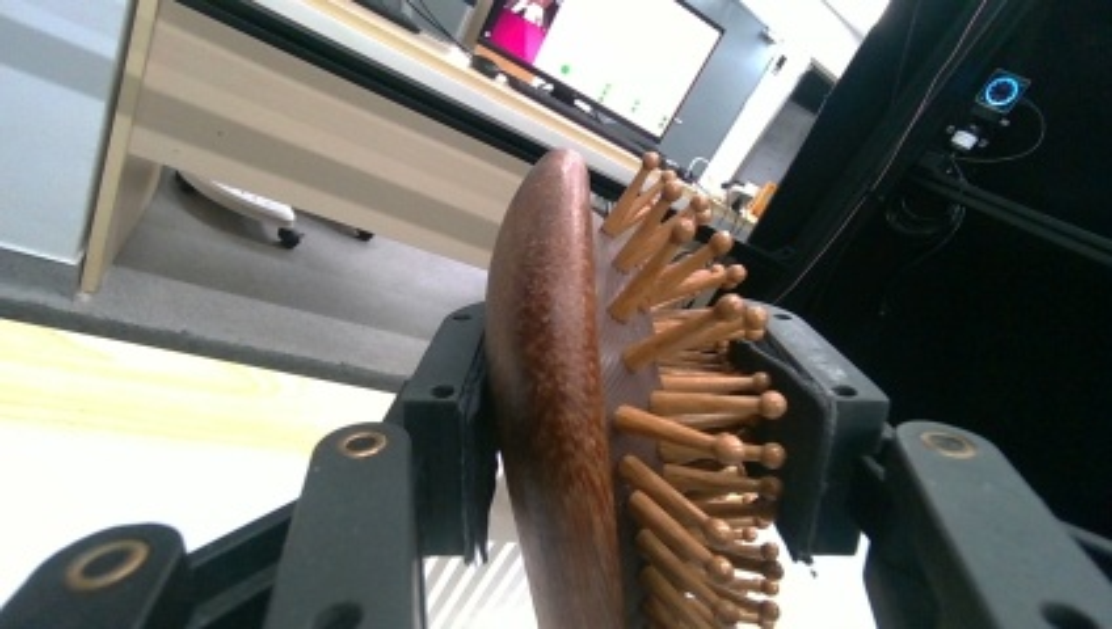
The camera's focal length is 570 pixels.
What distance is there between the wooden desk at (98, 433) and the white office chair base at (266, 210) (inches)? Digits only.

63.2

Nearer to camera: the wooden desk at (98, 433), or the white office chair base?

wooden desk

